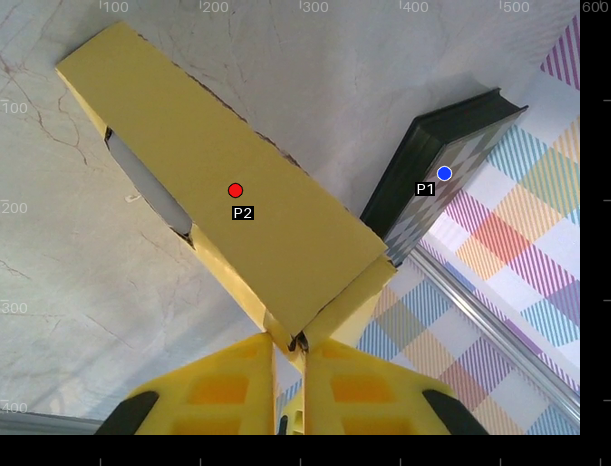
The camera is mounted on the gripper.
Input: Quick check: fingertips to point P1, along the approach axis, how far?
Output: Roughly 0.322 meters
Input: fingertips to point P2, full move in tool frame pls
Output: Left: 0.014 meters, up: 0.037 meters, forward: 0.022 meters
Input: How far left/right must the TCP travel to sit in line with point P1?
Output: Right: 0.184 meters
